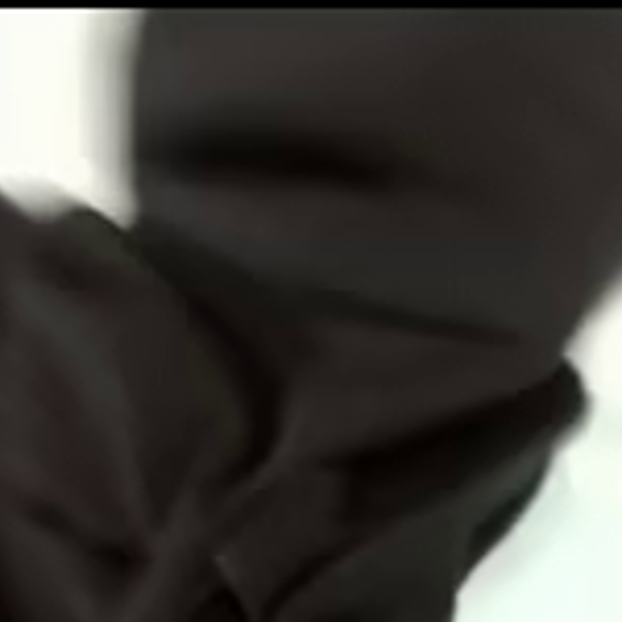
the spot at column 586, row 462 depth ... 7.9 inches
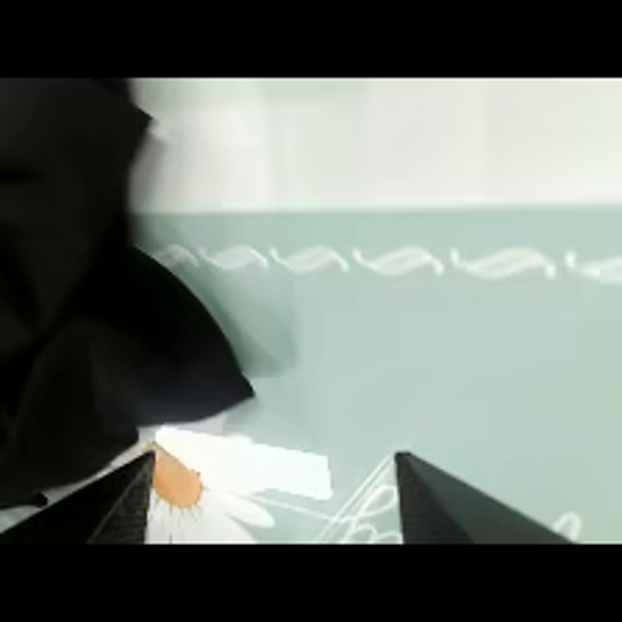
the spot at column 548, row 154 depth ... 7.6 inches
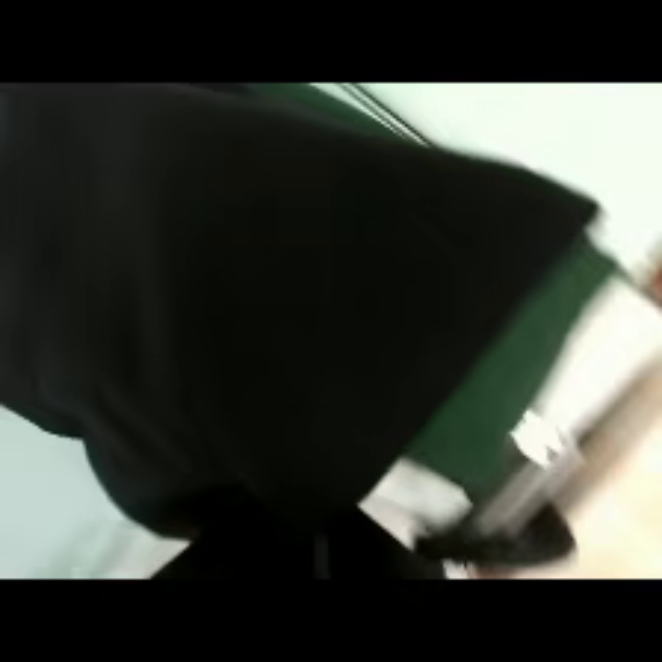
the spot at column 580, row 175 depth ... 16.8 inches
